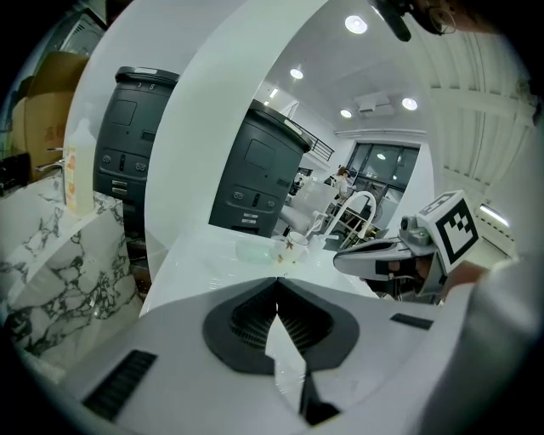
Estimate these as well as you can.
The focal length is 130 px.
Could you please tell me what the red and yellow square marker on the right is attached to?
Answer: The marker is actually black and white; it's on a hand-held gripper-like device.
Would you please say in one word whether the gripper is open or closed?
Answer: Closed
farther from camera: the spot at pixel 155,196 or the spot at pixel 284,183?
Answer: The spot at pixel 284,183
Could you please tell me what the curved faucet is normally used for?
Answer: Dispensing water
